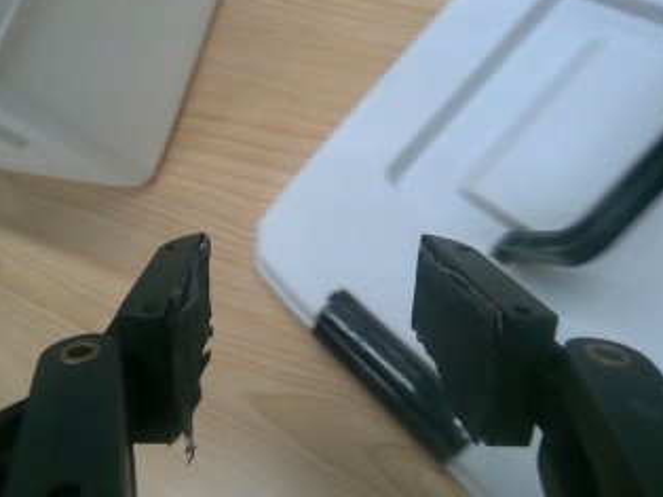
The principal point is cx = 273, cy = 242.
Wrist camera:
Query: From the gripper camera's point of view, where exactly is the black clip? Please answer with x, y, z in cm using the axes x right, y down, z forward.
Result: (3.8, 4.3, 16.8)
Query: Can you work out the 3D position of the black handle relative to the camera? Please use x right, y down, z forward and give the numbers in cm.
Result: (9.3, -1.3, 11.8)
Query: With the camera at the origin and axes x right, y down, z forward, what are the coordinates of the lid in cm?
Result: (7.7, -4.6, 18.5)
